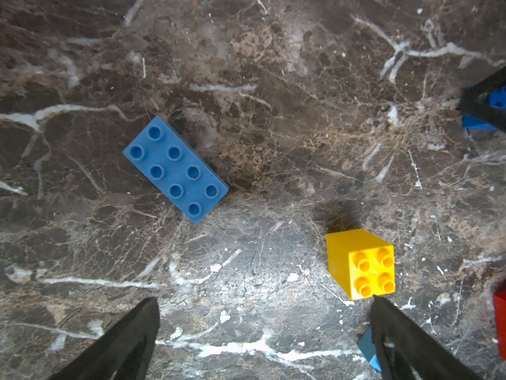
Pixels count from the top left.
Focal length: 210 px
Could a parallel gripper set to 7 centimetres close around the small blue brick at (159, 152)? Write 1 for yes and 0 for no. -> 1
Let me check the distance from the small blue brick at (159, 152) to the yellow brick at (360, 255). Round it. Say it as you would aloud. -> fourteen centimetres
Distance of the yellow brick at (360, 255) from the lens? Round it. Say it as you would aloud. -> fourteen centimetres
